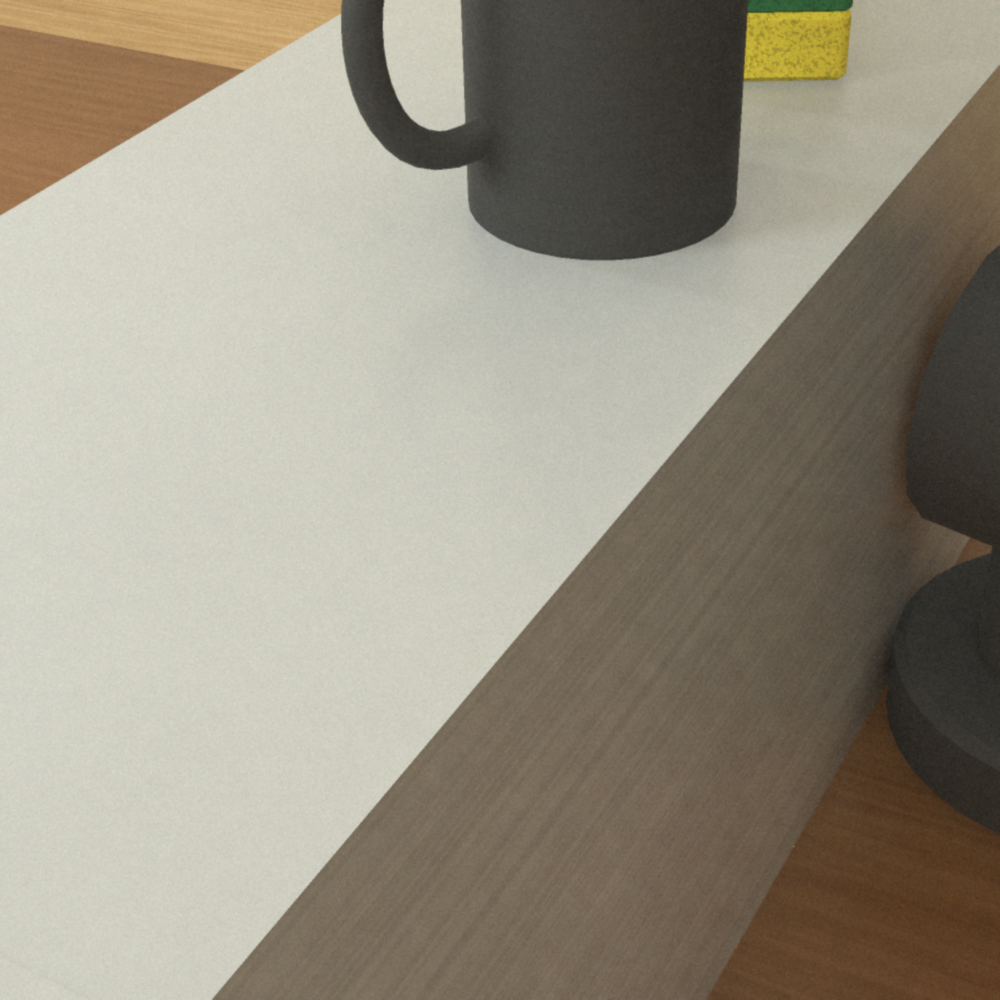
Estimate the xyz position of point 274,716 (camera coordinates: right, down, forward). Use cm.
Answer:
(-4.0, 3.9, 31.9)

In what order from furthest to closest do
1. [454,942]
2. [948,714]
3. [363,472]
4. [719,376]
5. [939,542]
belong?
1. [939,542]
2. [948,714]
3. [719,376]
4. [363,472]
5. [454,942]

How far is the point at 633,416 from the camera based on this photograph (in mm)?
395

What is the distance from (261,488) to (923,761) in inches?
12.63

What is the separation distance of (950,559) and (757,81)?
0.804 ft

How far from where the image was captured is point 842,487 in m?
0.52

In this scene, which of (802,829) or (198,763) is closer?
(198,763)

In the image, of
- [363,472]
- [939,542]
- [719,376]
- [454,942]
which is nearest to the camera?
[454,942]

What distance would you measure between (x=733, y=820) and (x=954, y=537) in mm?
232

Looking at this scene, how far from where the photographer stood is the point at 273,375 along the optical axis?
1.355ft

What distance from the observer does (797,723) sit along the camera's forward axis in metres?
0.56

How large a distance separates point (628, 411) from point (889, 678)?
0.28 metres

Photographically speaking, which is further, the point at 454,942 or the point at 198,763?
the point at 454,942

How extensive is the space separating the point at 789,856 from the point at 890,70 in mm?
257

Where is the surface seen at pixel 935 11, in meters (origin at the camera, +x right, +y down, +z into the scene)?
(0.145, -0.162, 0.590)

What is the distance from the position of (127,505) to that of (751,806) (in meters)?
0.24

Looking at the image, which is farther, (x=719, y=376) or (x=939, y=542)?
(x=939, y=542)

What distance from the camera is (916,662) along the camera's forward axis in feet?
2.04

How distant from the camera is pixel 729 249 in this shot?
0.46 metres

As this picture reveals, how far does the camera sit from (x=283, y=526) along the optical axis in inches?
14.37

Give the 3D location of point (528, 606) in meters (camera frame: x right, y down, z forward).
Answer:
(0.005, 0.020, 0.342)

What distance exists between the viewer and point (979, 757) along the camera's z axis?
0.59 metres

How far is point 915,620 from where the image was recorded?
2.095 ft
